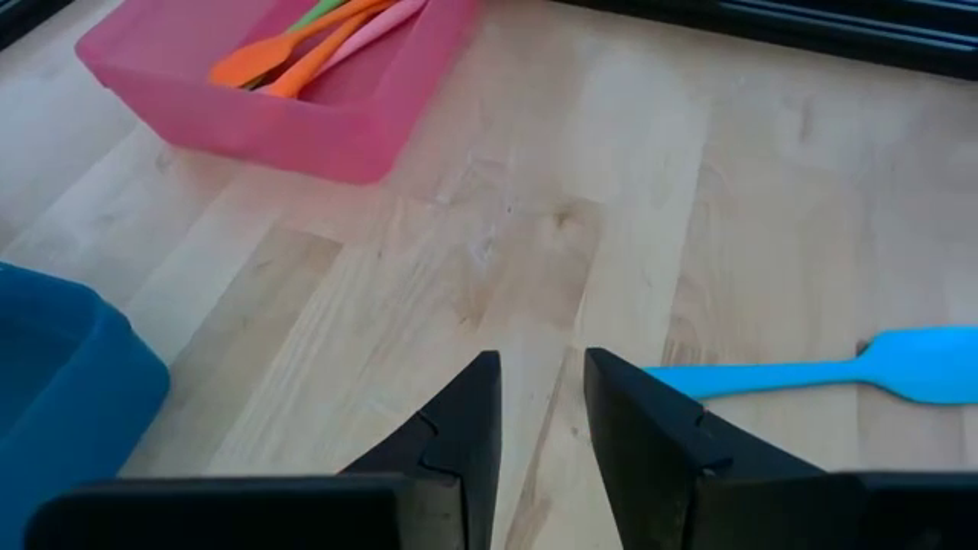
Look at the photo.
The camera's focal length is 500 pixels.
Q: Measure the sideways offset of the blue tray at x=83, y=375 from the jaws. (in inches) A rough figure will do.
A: 7 inches left
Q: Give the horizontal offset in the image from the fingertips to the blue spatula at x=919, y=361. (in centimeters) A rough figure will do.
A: 20 centimeters right
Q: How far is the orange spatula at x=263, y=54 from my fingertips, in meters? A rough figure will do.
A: 0.35 meters
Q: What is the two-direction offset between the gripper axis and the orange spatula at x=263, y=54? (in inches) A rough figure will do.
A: 7 inches left, 3 inches up
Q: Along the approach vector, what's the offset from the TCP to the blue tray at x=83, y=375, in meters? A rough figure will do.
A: 0.07 meters
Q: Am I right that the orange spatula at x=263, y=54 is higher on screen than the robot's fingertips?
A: yes
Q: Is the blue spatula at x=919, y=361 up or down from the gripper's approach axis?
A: down
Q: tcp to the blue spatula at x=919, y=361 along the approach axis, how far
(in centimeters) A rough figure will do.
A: 12 centimeters
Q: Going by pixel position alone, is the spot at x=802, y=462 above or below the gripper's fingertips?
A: below
